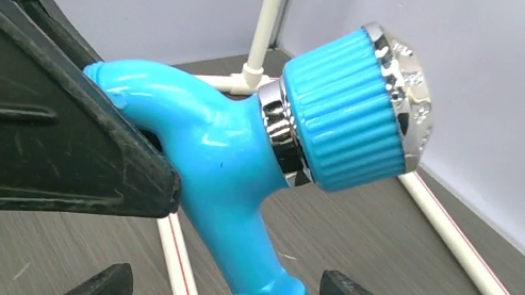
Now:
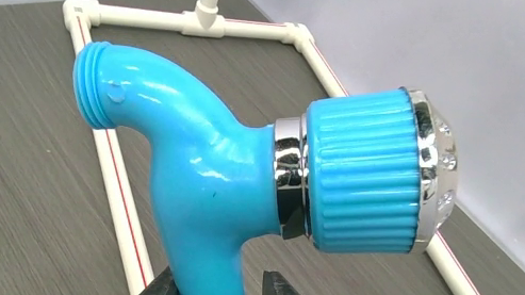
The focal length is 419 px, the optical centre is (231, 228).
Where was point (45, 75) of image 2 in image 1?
hidden
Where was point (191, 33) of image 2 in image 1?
[238, 92]
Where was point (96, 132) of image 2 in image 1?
hidden
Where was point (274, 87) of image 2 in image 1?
hidden
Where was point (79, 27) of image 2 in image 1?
hidden
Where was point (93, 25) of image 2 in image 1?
hidden
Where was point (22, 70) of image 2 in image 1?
hidden
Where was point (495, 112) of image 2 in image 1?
out of view
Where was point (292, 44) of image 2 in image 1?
hidden
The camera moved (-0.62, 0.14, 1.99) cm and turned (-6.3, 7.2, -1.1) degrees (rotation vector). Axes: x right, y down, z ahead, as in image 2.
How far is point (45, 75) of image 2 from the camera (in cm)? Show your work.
Same point in image 1: hidden, so can't triangulate
Depth by eye ≈ 51.6 cm
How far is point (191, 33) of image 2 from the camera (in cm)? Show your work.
Same point in image 1: (238, 92)
Lens distortion: small
Without the rotation = (238, 92) rotated by (6.3, -7.2, 1.1) degrees = (187, 38)
Parallax in y = 38 - 33 = 5 px, too small to triangulate
Depth by eye ≈ 65.1 cm
